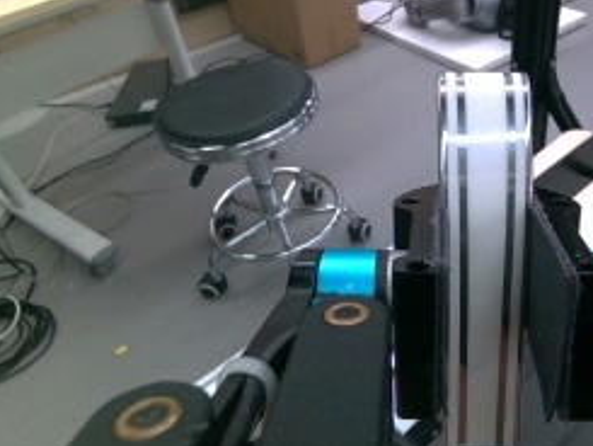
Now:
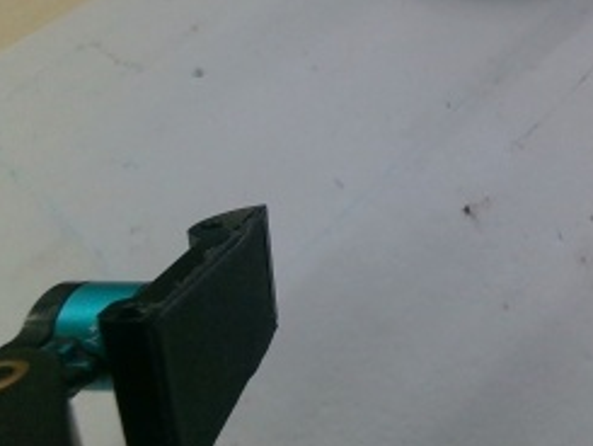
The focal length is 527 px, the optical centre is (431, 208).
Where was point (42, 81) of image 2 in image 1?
out of view
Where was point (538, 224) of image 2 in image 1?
out of view
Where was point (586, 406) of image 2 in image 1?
out of view
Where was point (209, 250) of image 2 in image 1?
on the gripper
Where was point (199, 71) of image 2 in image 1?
out of view
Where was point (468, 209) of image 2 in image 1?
out of view
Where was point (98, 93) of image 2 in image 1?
out of view
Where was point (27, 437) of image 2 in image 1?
on the gripper
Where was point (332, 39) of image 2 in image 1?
out of view
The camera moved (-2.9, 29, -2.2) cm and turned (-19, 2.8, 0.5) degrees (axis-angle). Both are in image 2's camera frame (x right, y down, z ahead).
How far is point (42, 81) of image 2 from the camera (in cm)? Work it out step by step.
In image 1: out of view, so can't triangulate
Depth ~ 26.3 cm
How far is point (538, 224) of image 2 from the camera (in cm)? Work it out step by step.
In image 1: out of view, so can't triangulate
Depth ~ 21.8 cm
